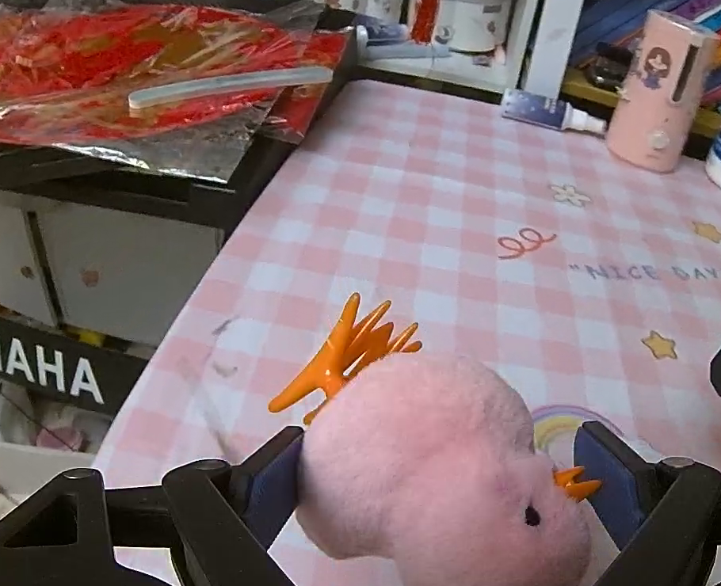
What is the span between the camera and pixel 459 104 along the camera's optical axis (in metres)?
0.628

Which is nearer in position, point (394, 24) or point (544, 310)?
point (544, 310)

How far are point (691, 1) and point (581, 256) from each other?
0.438 metres

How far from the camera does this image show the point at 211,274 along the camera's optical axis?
1.210ft

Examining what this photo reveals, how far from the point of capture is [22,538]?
0.076m

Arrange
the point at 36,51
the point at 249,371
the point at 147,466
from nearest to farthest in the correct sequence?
the point at 147,466 < the point at 249,371 < the point at 36,51

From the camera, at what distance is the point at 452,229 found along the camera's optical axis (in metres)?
0.433

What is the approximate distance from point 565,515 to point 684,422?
0.241 m

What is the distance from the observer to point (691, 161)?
60.6 centimetres

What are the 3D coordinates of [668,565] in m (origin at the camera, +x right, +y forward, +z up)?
(0.039, 0.063, -0.036)

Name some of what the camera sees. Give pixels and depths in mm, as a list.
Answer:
- pink plush chick (444, 458): 119 mm
- pink checked table (444, 190): 477 mm

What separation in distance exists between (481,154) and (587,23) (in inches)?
10.79

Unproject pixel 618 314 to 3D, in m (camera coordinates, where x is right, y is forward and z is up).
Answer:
(0.174, 0.374, -0.015)

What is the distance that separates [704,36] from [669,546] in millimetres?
565

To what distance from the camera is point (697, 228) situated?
0.483m

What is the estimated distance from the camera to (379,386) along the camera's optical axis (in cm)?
12.9

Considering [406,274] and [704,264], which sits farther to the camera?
[704,264]

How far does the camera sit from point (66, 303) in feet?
3.712
